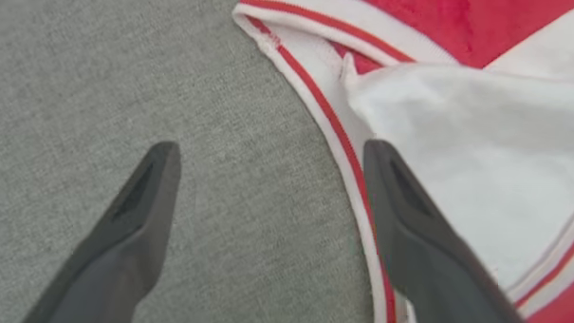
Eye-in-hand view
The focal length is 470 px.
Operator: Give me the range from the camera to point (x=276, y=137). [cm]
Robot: Around 18.5 cm.
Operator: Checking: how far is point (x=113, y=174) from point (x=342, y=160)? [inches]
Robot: Looks like 3.6 in.
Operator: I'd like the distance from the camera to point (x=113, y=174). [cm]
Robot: I'd say 18.3 cm.
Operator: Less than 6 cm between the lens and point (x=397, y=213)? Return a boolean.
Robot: False
